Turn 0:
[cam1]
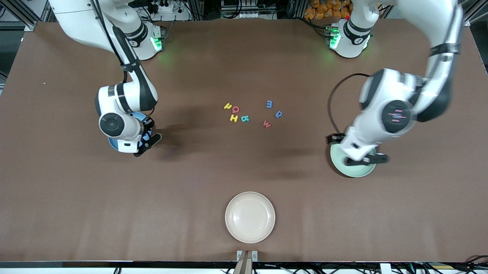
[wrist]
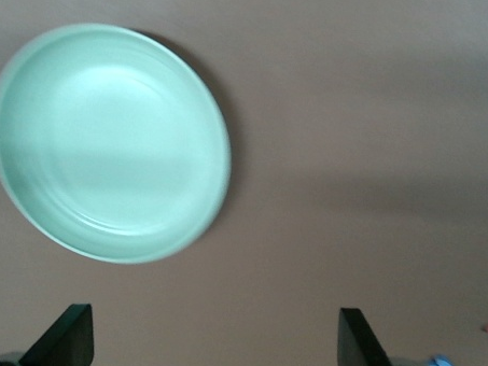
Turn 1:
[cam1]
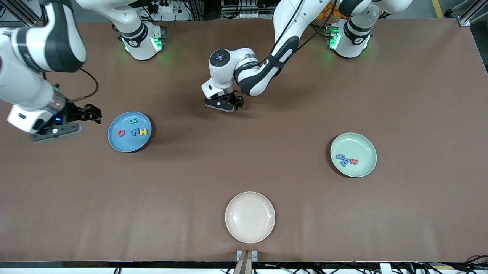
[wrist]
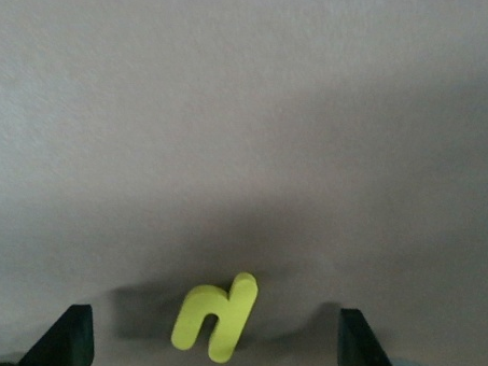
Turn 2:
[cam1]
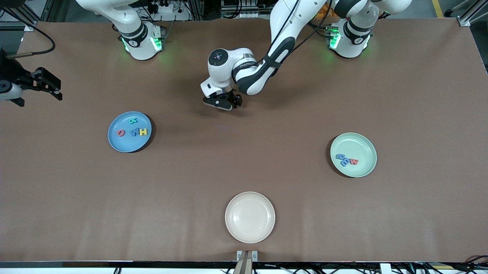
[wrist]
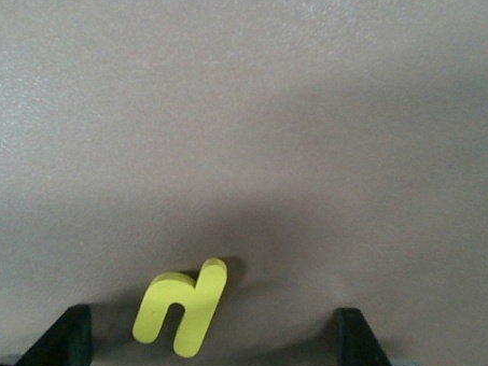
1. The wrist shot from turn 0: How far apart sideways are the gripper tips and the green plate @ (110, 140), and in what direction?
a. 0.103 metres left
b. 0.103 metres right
a
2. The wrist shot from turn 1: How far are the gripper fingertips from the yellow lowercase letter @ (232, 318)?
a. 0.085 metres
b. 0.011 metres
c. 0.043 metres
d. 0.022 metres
d
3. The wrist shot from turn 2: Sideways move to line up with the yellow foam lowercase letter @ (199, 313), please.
0.003 metres left
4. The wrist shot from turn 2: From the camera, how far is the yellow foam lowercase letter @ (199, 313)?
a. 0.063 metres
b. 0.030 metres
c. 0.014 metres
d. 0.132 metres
d
